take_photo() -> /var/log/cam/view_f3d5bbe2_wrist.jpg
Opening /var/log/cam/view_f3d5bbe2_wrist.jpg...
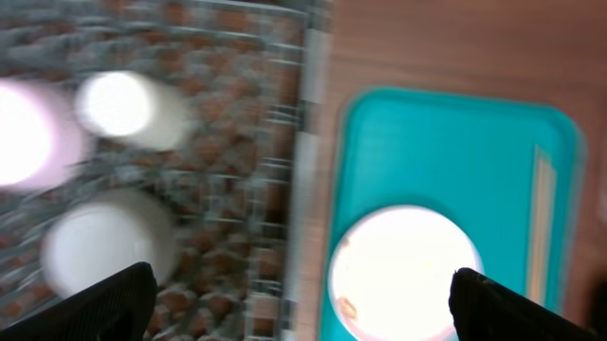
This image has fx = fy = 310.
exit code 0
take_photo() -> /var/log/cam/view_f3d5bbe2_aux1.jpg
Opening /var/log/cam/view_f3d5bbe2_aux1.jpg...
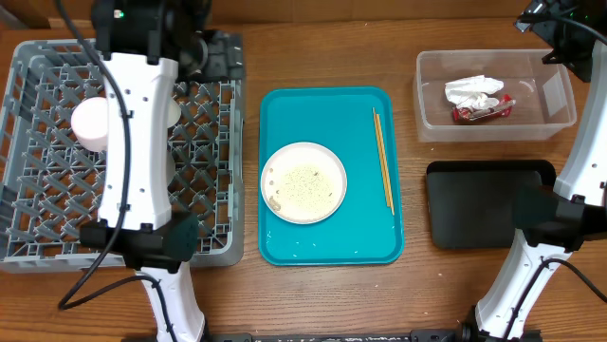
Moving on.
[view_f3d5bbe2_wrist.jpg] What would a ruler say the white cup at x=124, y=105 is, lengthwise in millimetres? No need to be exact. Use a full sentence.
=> Physically, the white cup at x=124, y=105 is about 139 millimeters in length.
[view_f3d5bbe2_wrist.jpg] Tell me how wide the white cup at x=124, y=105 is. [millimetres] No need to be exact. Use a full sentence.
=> The physical width of the white cup at x=124, y=105 comes out to 61 millimeters.
